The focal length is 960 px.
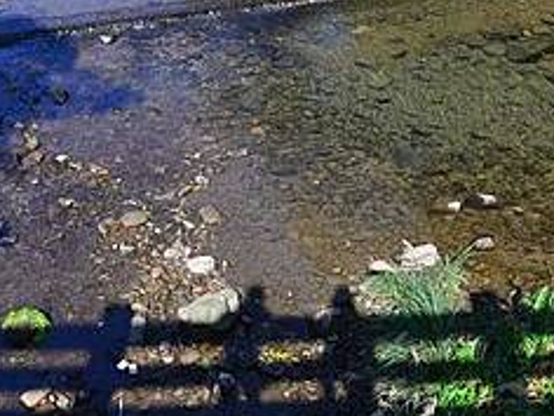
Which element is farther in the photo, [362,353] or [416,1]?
[416,1]

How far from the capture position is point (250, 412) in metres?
7.47

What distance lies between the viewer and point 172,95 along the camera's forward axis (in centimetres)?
1160

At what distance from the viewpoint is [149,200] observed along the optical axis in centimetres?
983

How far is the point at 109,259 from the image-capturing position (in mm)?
9093

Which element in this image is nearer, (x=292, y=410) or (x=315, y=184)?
(x=292, y=410)

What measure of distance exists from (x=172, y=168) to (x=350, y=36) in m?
3.66

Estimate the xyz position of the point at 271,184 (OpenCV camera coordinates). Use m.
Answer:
(-0.05, -0.25, 10.04)

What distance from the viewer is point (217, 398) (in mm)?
7602

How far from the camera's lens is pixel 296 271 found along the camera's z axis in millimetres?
8881

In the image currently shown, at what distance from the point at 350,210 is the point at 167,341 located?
7.98 ft

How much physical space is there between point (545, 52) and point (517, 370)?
19.1 ft

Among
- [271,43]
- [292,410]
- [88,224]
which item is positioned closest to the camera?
[292,410]

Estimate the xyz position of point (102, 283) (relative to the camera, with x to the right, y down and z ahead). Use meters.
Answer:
(-1.55, 0.66, 8.84)

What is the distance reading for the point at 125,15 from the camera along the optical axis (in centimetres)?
1318

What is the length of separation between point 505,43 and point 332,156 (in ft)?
11.1

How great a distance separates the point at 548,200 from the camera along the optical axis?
9490 millimetres

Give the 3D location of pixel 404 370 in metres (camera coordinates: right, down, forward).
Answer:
(0.99, 1.24, 7.45)

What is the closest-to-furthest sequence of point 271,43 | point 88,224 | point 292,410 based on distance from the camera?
point 292,410 → point 88,224 → point 271,43

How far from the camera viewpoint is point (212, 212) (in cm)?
964

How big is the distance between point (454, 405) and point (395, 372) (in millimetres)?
561

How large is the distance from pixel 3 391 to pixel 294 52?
6.14 meters
